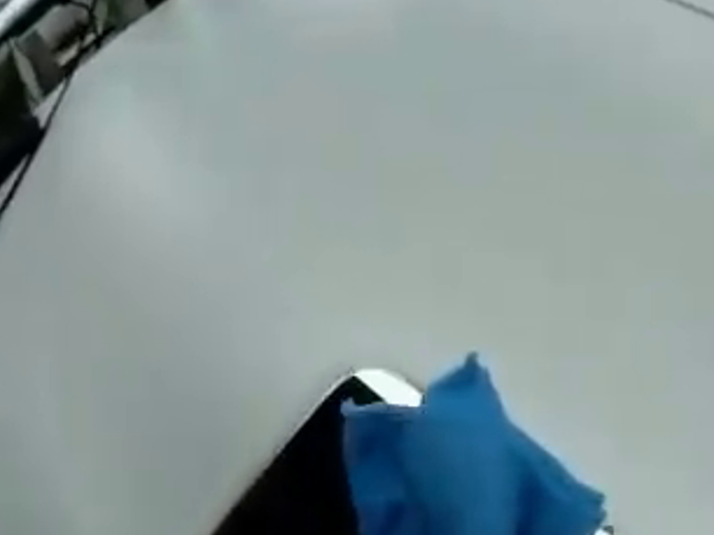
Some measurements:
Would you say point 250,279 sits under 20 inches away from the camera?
Yes
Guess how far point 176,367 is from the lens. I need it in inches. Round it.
Approximately 8 inches
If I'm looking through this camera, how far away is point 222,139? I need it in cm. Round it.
Approximately 27 centimeters
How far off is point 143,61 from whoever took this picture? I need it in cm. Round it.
Approximately 40 centimeters
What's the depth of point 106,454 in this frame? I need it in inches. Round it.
Approximately 7 inches
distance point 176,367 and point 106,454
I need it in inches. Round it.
Approximately 2 inches
